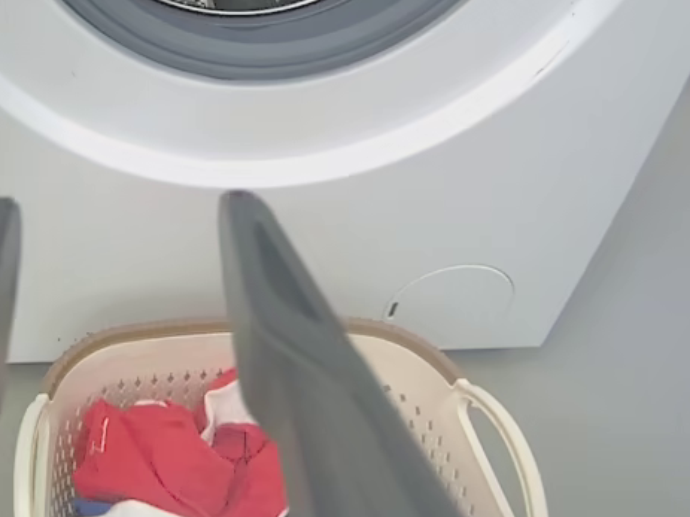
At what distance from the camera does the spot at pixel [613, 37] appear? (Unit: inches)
20.5
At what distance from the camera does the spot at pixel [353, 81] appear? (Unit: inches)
20.3
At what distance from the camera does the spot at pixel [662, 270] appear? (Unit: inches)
36.7
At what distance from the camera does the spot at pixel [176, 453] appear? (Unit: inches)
19.6
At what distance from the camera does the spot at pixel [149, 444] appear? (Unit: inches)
19.6
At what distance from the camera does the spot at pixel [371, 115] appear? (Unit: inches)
21.2
